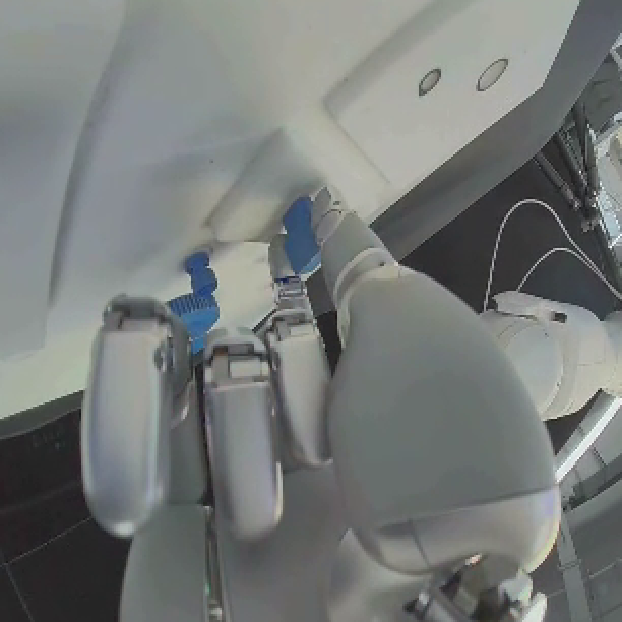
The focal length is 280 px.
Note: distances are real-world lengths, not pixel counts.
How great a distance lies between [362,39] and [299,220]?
0.227 ft

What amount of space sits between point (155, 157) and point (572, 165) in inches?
32.08

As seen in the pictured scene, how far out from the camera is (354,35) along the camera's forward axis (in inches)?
2.74

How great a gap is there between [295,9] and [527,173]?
29.94 inches

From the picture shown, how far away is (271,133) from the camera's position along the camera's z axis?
0.304 ft

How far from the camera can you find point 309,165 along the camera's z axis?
117mm

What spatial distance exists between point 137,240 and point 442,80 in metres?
0.140

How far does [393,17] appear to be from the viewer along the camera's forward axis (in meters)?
0.067

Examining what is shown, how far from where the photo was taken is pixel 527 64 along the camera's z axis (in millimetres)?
107

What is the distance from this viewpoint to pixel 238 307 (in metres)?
0.245

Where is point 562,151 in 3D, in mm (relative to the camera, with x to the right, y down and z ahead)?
(626, -330, 456)

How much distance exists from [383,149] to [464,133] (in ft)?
0.293

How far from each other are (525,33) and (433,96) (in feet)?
0.201

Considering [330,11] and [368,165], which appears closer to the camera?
[330,11]

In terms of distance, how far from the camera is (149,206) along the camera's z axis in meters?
0.088

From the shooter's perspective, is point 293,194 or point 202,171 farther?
point 293,194

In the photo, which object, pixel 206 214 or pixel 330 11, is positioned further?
pixel 206 214

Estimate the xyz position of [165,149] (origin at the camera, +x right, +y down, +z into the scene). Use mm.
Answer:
(-45, -38, 73)

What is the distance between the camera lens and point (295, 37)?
0.063 meters

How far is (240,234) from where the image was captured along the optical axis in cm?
12.9

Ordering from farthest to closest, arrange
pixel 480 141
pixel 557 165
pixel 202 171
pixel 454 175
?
pixel 557 165
pixel 454 175
pixel 480 141
pixel 202 171

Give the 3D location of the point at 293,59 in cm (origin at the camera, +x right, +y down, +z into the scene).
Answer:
(-0.7, -6.0, 6.9)

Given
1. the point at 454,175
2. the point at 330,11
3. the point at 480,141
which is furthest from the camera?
the point at 454,175
